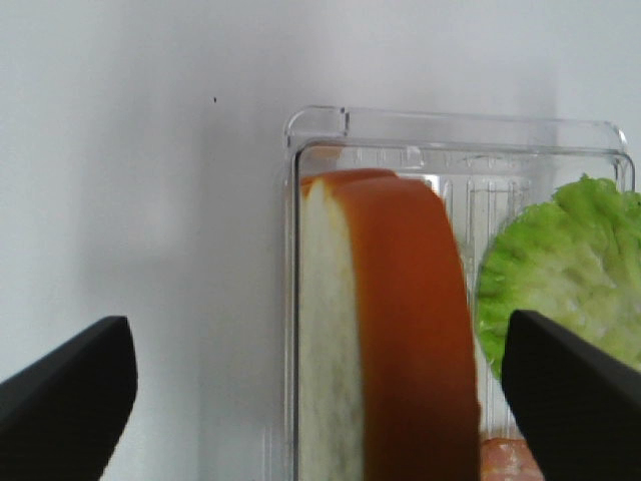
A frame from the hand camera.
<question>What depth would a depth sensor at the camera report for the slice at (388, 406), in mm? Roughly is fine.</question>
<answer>80mm</answer>
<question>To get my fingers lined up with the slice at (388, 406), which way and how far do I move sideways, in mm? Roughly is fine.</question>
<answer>Right 11mm</answer>
